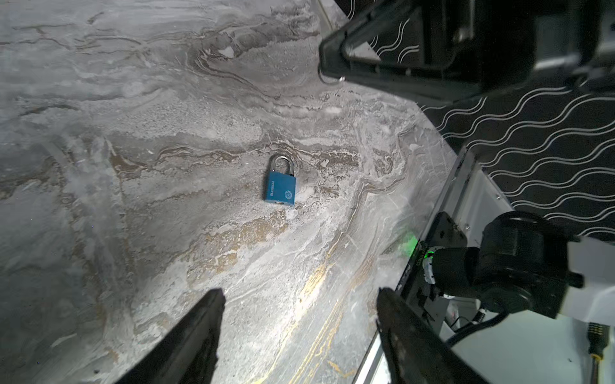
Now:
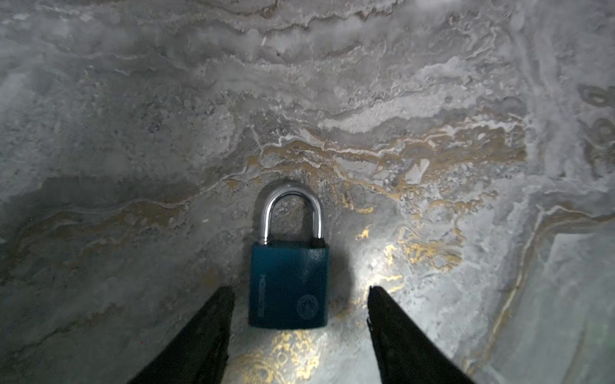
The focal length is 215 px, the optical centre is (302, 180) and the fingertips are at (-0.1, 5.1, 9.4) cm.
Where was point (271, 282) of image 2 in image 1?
[276, 184]
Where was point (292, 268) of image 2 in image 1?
[284, 180]
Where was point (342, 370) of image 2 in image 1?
[297, 230]
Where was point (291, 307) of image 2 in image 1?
[282, 193]
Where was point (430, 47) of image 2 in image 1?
[329, 124]
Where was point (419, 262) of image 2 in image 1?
[325, 194]
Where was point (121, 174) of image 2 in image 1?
[213, 138]
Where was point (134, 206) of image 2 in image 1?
[217, 151]
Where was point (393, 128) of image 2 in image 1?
[317, 147]
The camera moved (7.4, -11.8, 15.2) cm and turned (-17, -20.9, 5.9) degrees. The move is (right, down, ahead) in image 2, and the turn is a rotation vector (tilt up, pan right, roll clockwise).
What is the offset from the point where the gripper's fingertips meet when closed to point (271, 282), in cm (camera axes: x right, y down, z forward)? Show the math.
Match in image 1: (276, 184)
Lens distortion: small
Without the rotation = (276, 184) rotated by (17, 20.9, -5.9) degrees = (354, 116)
Disparity in y = 116 - 282 = -166 px
Pixels from centre = 116 - 180 = -64 px
Depth = (focal length * move down - pixels from centre * move ahead) / disparity = (215 * (-11.8) - (-64) * 15.2) / (-166) = (-2537 - (-972.8)) / (-166) = -1564.2 / (-166) = 9.4 cm
Right of the camera ~ -1.3 cm
Down from the camera ~ 4.2 cm
Offset = (right, down, depth) - fingertips = (-1.3, 4.2, 9.4) - (-0.1, 5.1, 9.4) = (-1.2, -0.9, 0.0) cm
Would the fingertips close on that exact spot? yes
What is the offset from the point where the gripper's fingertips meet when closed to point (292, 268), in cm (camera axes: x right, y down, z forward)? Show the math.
Match in image 1: (284, 180)
Lens distortion: small
Without the rotation = (284, 180) rotated by (17, 20.9, -5.9) degrees = (362, 110)
Disparity in y = 110 - 268 = -158 px
Pixels from centre = 110 - 180 = -70 px
Depth = (focal length * move down - pixels from centre * move ahead) / disparity = (215 * (-11.8) - (-70) * 15.2) / (-158) = (-2537 - (-1064)) / (-158) = -1473 / (-158) = 9.3 cm
Right of the camera ~ -0.4 cm
Down from the camera ~ 3.6 cm
Offset = (right, down, depth) - fingertips = (-0.4, 3.6, 9.3) - (-0.1, 5.1, 9.4) = (-0.3, -1.5, -0.1) cm
Would the fingertips close on that exact spot? maybe
